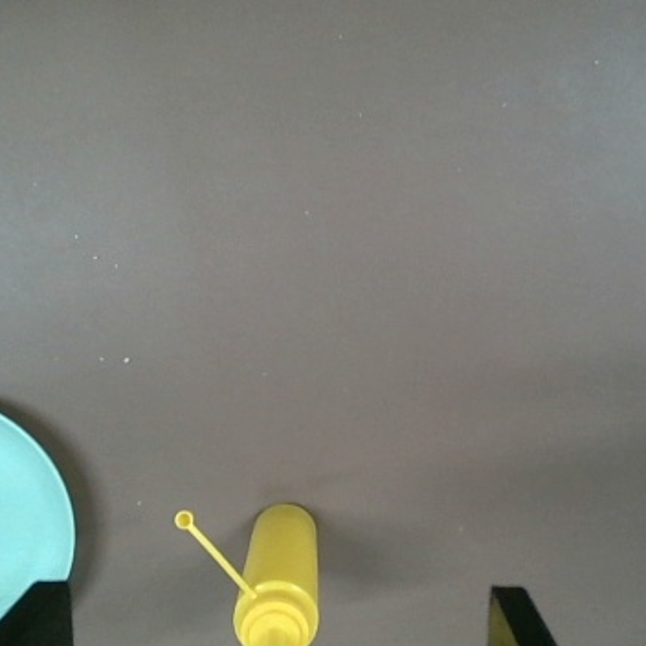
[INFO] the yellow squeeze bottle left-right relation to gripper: left
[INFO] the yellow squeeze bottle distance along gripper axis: 21cm
